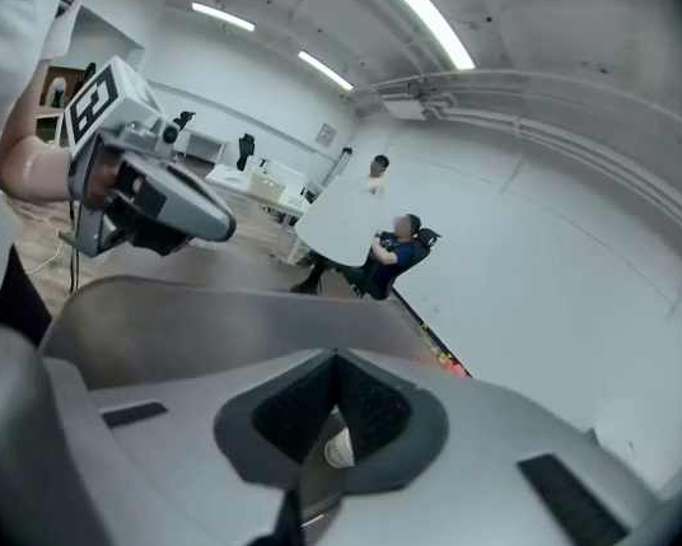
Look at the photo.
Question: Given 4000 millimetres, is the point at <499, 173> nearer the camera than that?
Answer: yes

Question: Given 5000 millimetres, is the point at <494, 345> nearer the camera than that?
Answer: yes

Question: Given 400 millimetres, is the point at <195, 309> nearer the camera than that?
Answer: yes

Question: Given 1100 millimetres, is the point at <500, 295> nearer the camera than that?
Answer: no

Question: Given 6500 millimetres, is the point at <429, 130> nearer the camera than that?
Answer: yes

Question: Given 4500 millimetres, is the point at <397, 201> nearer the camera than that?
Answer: yes

